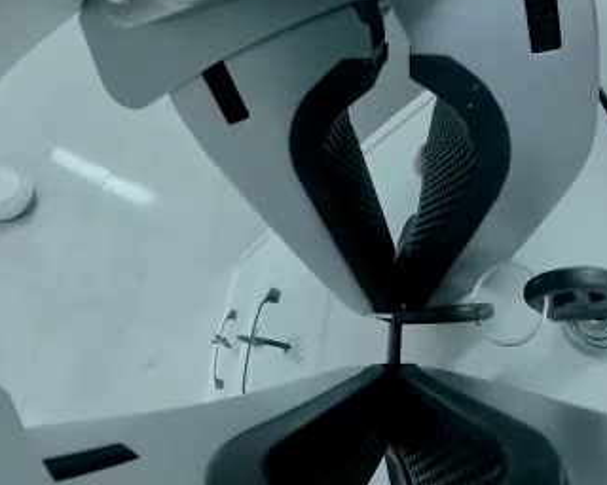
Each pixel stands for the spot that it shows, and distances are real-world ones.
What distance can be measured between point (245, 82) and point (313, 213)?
47 mm

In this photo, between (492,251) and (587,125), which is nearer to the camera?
(587,125)

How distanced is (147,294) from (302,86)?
0.62m

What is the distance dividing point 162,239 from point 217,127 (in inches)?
23.57

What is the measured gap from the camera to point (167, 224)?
0.63 m

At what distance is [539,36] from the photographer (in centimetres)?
4.6

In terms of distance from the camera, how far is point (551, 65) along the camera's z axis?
4.9 cm

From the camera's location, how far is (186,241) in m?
0.64

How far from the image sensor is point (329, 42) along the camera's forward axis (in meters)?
0.07

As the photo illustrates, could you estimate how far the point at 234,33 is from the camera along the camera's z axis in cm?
6.8

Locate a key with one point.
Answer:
[448, 311]

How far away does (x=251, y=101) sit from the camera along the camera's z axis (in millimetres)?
83

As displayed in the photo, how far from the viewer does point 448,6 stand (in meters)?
0.05

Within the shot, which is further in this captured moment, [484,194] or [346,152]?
[346,152]

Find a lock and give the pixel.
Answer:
(585, 300)

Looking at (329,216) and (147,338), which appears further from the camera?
(147,338)

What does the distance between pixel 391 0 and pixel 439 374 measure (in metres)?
0.10

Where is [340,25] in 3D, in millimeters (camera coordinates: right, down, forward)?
(6, -55, 63)

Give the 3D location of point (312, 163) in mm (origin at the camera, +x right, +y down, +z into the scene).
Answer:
(2, -25, 93)
